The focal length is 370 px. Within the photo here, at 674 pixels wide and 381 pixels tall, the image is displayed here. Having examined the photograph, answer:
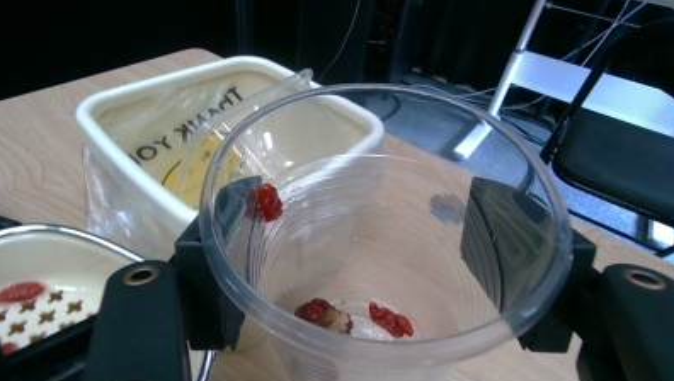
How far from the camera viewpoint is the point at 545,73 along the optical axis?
1.55 meters

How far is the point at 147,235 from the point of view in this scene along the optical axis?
0.700ft

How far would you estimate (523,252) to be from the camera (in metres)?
0.09

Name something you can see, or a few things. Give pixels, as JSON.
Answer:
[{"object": "clear cup", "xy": [376, 240]}]

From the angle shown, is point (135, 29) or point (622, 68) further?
point (135, 29)

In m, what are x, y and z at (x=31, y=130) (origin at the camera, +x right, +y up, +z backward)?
(-0.374, 0.074, -0.439)

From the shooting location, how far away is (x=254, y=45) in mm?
1622

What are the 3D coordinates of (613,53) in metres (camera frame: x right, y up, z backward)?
(0.515, 0.255, -0.695)

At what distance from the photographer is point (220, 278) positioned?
2.61 inches

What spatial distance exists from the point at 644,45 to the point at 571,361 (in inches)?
25.48

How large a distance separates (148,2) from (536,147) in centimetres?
168.2

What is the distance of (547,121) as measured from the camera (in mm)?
1886

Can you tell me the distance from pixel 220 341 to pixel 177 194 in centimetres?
26.3

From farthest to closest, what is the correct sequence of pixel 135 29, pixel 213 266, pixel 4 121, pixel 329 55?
1. pixel 329 55
2. pixel 135 29
3. pixel 4 121
4. pixel 213 266

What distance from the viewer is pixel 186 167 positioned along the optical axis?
314 mm

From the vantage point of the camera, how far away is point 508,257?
94 mm

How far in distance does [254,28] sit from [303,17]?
0.22 metres

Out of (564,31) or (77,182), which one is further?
(564,31)
